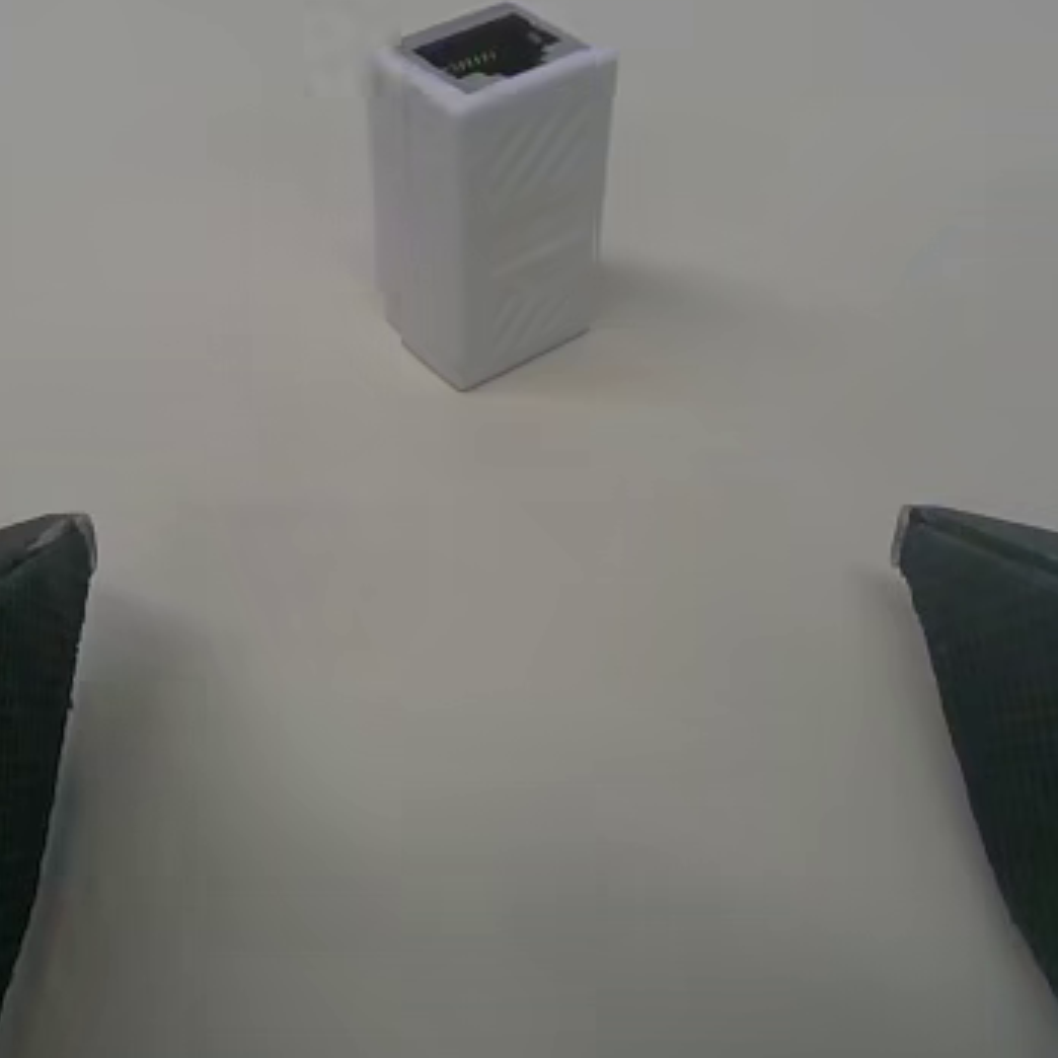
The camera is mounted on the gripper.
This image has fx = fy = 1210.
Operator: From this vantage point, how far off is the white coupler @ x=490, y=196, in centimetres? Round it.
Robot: About 11 centimetres
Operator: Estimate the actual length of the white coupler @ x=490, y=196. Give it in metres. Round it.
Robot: About 0.04 metres
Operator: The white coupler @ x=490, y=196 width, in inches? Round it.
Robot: About 1 inch
